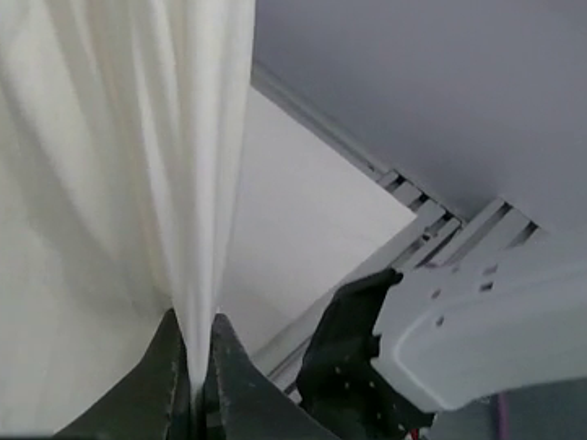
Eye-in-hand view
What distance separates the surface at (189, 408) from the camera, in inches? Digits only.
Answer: 3.7
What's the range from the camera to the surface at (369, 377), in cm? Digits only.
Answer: 32.8
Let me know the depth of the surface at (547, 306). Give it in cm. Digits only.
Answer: 26.5
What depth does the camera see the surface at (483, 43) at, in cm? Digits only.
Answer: 58.9
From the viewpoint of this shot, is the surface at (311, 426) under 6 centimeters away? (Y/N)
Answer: N
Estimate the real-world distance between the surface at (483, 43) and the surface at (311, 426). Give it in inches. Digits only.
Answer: 22.1
